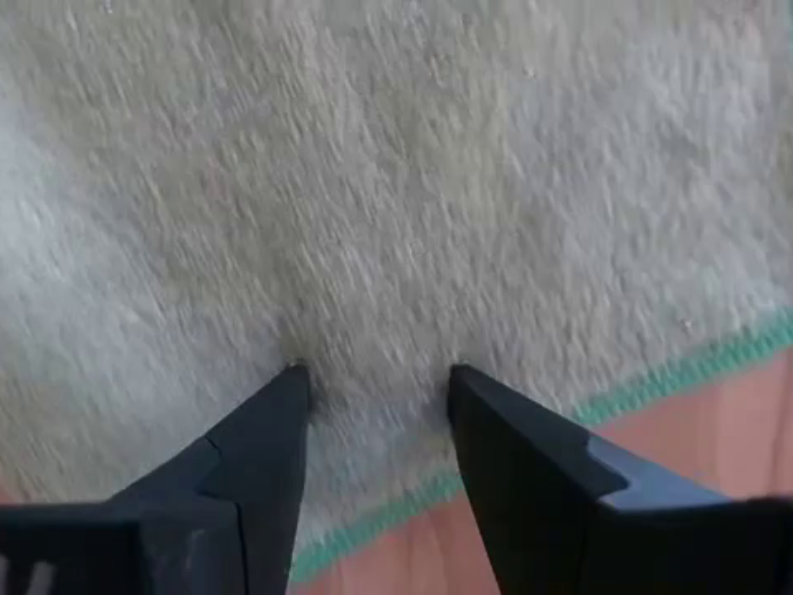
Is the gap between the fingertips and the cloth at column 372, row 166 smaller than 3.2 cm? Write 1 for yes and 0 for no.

0

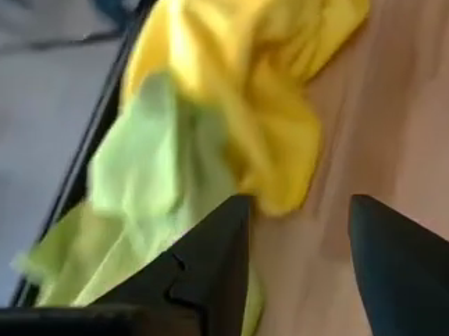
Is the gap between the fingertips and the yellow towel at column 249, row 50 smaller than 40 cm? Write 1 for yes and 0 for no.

1

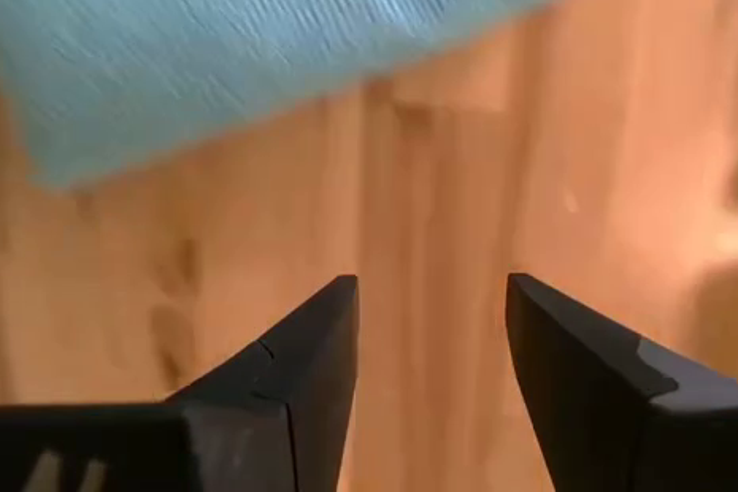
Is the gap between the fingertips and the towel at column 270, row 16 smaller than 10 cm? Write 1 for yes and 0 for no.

1

